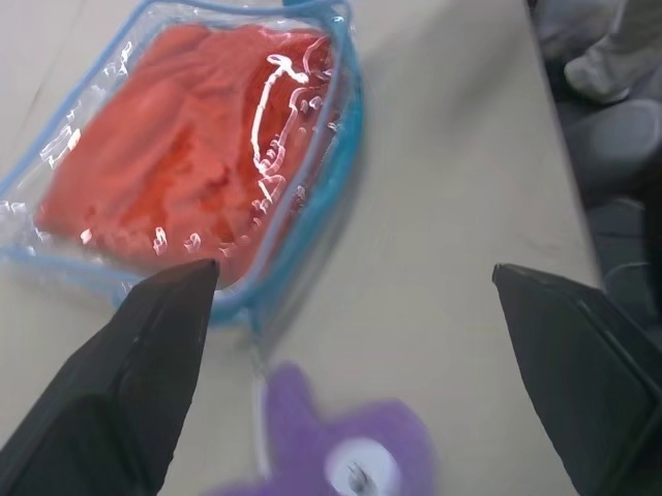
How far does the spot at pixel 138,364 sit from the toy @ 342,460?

16.3 cm

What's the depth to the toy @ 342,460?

19.6 cm

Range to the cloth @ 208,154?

25.8 cm

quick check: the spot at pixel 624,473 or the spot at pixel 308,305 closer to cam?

the spot at pixel 624,473

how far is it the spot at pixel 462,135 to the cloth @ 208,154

17.5 cm

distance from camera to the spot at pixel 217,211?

24.0 cm

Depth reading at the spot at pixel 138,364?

6.1 cm

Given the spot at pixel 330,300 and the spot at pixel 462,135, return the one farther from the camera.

the spot at pixel 462,135

